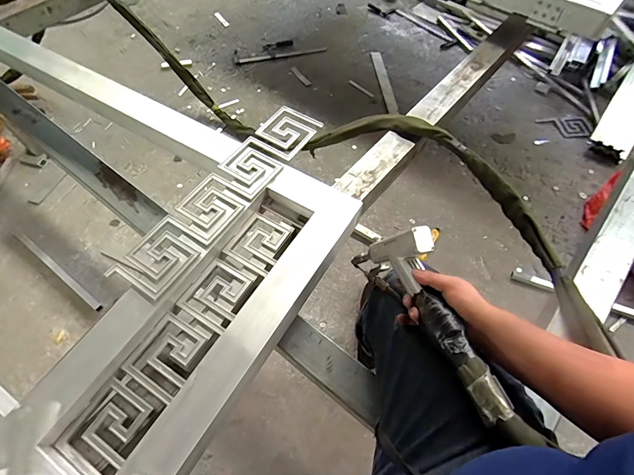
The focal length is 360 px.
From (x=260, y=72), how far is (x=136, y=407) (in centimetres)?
156.8

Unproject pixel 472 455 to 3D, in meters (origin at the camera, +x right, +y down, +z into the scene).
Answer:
(0.184, 0.258, 0.428)

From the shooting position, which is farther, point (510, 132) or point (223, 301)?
point (510, 132)

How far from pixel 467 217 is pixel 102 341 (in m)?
1.21

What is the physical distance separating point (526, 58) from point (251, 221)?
2.08 m

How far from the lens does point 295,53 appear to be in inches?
71.58

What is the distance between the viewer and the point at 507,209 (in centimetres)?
81.5

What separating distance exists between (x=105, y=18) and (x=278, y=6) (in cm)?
93.6

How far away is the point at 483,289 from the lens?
46.67 inches

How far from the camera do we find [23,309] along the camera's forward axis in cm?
113.1

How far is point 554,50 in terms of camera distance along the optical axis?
2.14m

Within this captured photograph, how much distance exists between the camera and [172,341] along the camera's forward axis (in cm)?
61.8

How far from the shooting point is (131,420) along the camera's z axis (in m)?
0.58

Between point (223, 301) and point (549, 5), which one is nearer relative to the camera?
point (223, 301)

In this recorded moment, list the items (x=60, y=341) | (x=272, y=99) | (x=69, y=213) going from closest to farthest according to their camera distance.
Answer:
(x=60, y=341), (x=69, y=213), (x=272, y=99)

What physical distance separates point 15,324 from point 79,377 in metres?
0.78

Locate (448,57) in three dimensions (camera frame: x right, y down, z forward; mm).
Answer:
(760, -1040, 2023)

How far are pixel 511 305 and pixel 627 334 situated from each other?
38.0 centimetres

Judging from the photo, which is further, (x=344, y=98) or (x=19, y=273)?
(x=344, y=98)

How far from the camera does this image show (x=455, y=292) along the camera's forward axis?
0.49 m

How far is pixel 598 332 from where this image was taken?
0.66m

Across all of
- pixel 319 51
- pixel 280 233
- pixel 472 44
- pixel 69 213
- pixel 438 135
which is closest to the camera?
pixel 280 233

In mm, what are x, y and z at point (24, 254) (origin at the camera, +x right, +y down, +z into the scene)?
(-989, 57, 1218)
